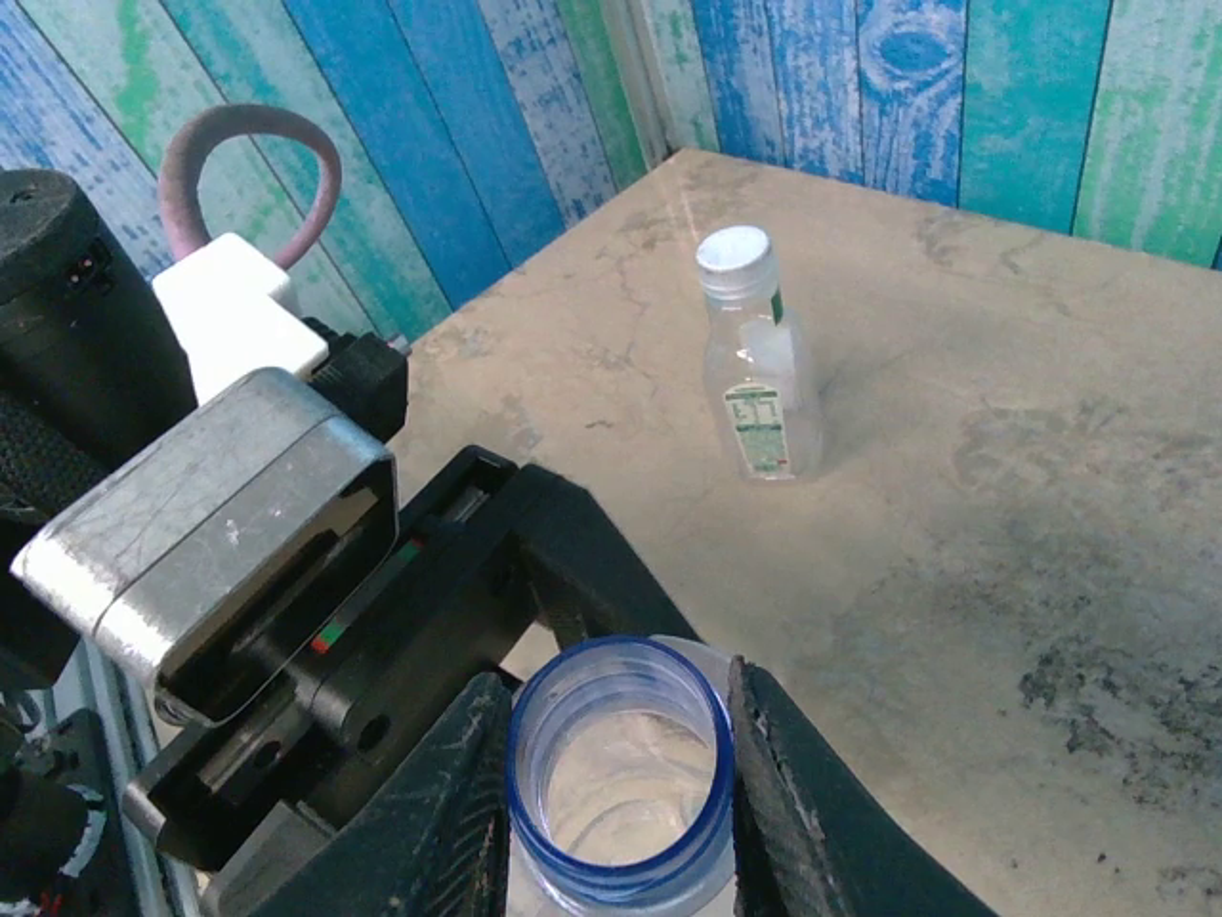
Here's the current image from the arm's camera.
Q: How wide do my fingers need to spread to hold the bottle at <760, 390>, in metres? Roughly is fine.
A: Around 0.06 m across.
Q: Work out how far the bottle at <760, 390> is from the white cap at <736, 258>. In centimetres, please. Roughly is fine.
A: My estimate is 8 cm.
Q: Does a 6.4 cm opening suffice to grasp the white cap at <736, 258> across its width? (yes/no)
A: yes
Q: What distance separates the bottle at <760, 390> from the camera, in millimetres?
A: Its depth is about 418 mm.
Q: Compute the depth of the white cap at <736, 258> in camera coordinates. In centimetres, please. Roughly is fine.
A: Roughly 37 cm.
